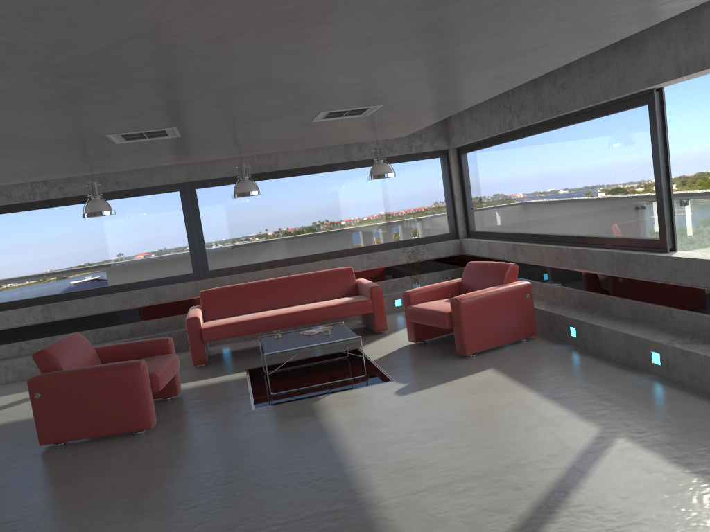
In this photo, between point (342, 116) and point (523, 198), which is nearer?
point (342, 116)

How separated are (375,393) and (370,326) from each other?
8.96 ft

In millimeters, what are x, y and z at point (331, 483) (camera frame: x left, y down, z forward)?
(160, 1451, 4103)

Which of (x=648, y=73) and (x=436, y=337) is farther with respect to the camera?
(x=436, y=337)

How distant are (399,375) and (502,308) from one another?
1.40 m

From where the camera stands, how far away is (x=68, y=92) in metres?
3.38

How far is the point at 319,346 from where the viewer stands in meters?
6.30

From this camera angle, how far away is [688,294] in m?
5.32

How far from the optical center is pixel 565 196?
7.29m

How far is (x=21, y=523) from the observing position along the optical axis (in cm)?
415

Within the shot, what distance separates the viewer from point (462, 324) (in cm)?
652

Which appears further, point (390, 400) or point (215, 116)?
point (390, 400)

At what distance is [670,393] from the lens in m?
4.83

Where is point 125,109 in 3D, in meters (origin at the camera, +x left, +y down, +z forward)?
(1.52, -1.04, 4.08)

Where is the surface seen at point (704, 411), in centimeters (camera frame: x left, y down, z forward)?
(-251, 104, 442)

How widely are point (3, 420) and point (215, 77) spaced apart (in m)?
5.19

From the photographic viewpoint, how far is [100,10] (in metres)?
2.22

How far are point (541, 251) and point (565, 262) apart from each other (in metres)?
0.54

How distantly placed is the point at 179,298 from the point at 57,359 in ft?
11.9

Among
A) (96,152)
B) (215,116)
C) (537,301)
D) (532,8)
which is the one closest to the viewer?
(532,8)

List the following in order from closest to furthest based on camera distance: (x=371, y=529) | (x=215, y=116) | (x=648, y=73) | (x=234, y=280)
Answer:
(x=371, y=529) < (x=215, y=116) < (x=648, y=73) < (x=234, y=280)

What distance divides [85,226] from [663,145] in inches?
301

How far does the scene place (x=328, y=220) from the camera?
32.3ft
